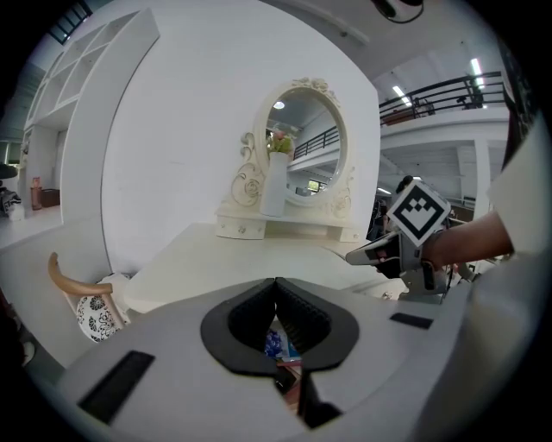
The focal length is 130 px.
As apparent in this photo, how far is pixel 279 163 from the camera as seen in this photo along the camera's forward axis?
1.510ft

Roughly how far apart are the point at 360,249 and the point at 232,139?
59.4 cm

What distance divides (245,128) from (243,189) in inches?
10.86

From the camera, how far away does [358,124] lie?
640 mm

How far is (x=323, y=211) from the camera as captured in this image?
0.669 metres

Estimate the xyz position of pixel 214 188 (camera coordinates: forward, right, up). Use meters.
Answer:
(0.518, -0.259, 0.126)

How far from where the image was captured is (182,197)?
0.487 m

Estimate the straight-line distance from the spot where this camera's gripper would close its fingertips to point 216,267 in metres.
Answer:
0.213

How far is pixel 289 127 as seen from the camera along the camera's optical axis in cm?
41.2

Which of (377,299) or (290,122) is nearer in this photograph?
(377,299)

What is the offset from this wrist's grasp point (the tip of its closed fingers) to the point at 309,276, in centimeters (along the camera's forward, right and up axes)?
(17.5, 7.2, -8.4)

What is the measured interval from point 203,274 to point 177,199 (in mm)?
424

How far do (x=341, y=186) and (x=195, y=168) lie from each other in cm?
72.9

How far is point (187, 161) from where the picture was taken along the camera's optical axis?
46.5 cm

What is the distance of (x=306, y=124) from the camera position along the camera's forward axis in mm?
580

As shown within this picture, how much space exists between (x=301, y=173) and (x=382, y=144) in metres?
3.131

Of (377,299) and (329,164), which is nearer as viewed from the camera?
(377,299)

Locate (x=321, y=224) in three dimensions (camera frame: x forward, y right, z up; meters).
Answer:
(0.545, 0.200, -0.025)

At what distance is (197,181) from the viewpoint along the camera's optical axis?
19.46 inches

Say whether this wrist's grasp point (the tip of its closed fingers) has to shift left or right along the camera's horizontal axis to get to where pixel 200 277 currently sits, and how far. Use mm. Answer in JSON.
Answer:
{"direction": "left", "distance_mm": 150}

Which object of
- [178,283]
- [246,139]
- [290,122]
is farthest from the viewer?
[290,122]

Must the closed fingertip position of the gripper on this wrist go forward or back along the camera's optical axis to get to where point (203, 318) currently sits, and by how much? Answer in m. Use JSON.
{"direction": "back", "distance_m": 0.058}

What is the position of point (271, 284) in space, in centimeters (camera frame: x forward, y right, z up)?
(9.6, -0.3, -5.2)

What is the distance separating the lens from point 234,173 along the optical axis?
0.525 meters

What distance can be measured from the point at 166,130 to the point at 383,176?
17.517 feet

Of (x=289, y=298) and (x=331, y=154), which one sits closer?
(x=289, y=298)

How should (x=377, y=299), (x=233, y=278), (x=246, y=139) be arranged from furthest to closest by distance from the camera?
(x=246, y=139) > (x=233, y=278) > (x=377, y=299)
